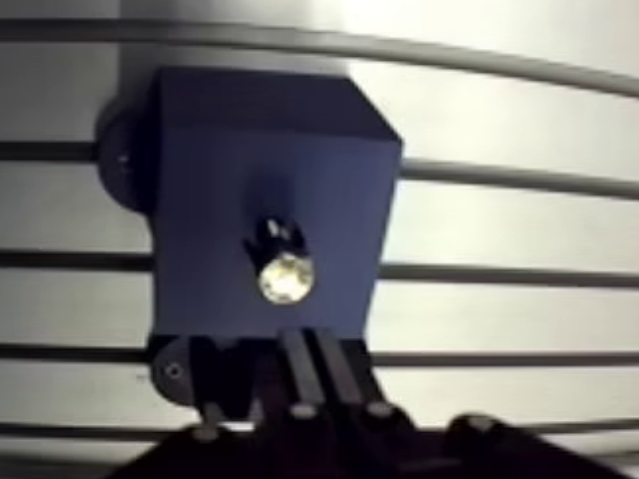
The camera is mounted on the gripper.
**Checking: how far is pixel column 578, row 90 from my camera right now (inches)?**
Approx. 12.5 inches.

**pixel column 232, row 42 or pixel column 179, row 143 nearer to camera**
Pixel column 179, row 143.

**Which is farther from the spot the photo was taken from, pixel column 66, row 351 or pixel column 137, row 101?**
Pixel column 66, row 351.

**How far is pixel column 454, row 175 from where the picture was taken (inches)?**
Approx. 13.1 inches.

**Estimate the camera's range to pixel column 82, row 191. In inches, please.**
Approx. 11.6 inches.

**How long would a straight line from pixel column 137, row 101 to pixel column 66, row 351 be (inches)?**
Approx. 5.0 inches.

